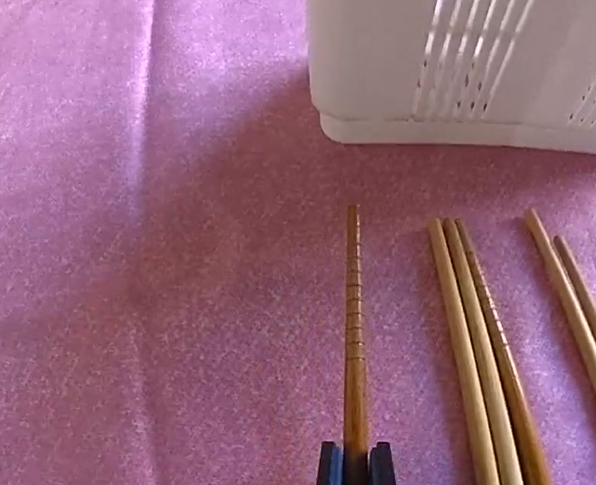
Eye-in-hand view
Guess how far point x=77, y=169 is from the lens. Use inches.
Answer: 7.0 in.
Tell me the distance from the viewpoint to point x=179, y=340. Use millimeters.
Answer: 149 mm.
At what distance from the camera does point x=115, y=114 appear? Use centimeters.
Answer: 18.9 cm.
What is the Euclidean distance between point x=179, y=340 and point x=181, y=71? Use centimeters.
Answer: 11.0 cm.
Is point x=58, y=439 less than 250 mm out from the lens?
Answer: Yes.
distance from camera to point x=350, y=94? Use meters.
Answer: 0.146 m.
